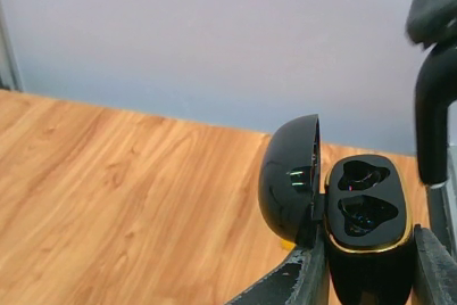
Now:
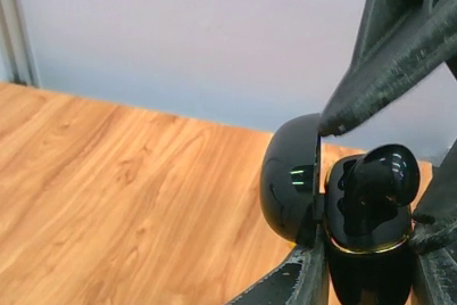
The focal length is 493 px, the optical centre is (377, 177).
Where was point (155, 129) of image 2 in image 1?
[142, 131]
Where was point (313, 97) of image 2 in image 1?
[303, 98]
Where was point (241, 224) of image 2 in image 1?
[231, 226]
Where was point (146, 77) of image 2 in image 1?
[132, 79]
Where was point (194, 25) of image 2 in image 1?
[180, 25]
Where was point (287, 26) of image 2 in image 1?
[273, 24]
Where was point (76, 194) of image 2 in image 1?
[63, 199]
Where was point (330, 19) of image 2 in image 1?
[316, 17]
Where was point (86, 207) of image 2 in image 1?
[74, 212]
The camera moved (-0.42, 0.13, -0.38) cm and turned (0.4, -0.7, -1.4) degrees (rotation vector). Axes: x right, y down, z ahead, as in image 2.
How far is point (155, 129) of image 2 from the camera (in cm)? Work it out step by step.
Match in image 1: (142, 131)
Lens distortion: small
Corrected for the turn = (142, 131) rotated by (-0.4, 0.7, 1.4) degrees = (151, 129)
Disparity in x = 151 − 155 = -4 px, too small to triangulate
Estimated depth ≈ 74.7 cm
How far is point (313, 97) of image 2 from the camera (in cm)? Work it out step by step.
Match in image 1: (303, 98)
Lens distortion: small
Corrected for the turn = (303, 98) rotated by (-0.4, 0.7, 1.4) degrees = (311, 100)
Disparity in y = 100 − 97 = 3 px, too small to triangulate
Estimated depth ≈ 82.4 cm
